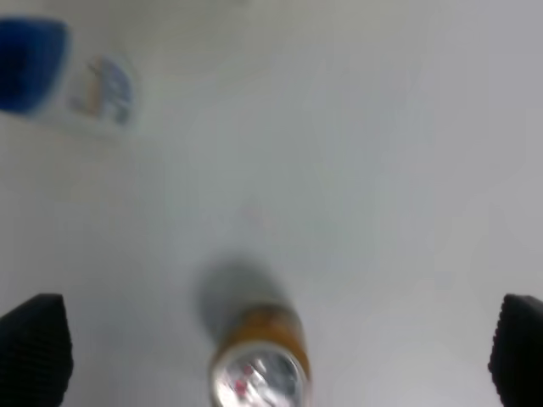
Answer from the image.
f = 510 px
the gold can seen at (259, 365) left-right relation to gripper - left
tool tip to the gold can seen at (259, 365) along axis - 14.4 cm
